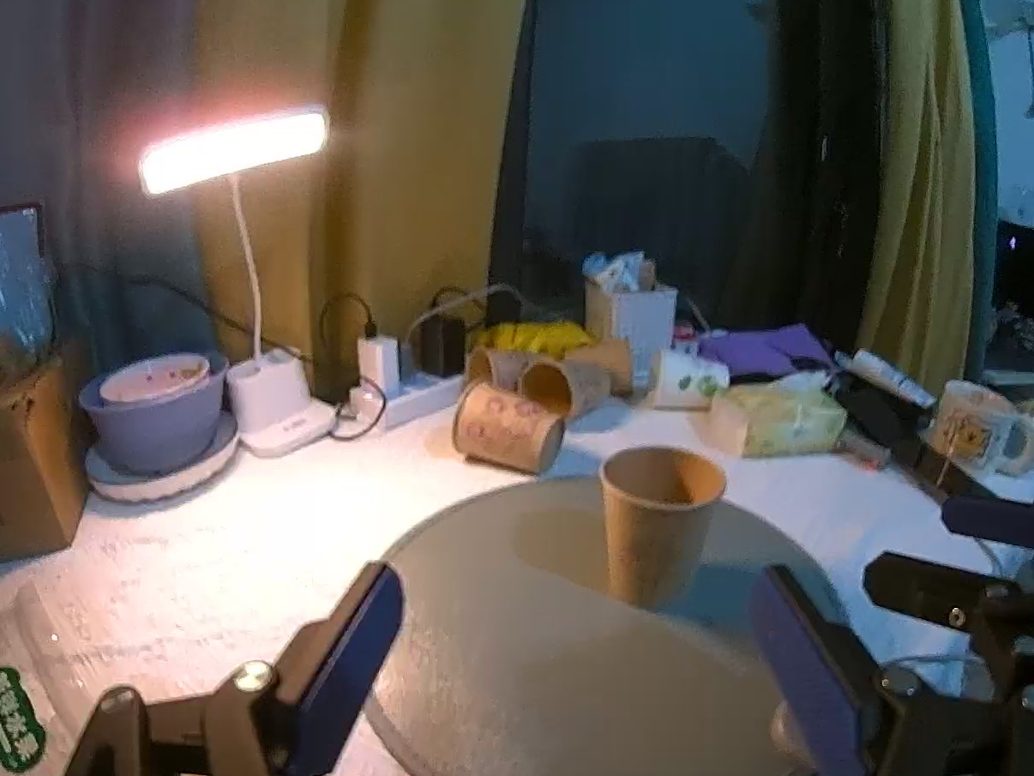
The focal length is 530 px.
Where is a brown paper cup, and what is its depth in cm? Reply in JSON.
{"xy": [653, 540], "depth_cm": 28.3}
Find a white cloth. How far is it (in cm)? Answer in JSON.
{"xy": [158, 598], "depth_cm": 26.0}
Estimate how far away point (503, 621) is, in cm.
29.7
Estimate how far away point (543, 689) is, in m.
0.252
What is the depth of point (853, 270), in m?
1.065
